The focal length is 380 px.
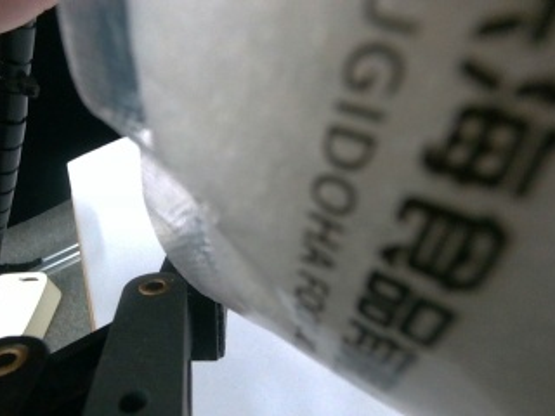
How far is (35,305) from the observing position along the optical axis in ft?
3.29

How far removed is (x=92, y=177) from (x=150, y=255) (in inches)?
4.86

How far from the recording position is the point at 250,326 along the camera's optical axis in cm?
21.6

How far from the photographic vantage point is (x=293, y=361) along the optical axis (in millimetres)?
199

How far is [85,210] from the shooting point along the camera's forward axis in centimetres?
30.8

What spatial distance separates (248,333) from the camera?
0.21 meters

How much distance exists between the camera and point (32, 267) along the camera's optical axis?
47.85 inches

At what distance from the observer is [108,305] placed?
24.2 centimetres

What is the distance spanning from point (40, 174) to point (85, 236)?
3.178 feet

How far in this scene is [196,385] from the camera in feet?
0.65

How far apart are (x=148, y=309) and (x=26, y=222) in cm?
162.4

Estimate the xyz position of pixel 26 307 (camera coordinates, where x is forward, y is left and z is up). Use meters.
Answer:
(1.001, 0.702, -0.280)

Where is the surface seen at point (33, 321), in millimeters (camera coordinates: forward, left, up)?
(987, 673, -314)

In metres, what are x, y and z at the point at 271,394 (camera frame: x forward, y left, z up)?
(0.190, 0.003, -0.094)

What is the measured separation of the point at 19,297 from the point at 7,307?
0.129 ft

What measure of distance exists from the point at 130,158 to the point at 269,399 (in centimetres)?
25.0

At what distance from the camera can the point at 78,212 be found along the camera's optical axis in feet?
1.01
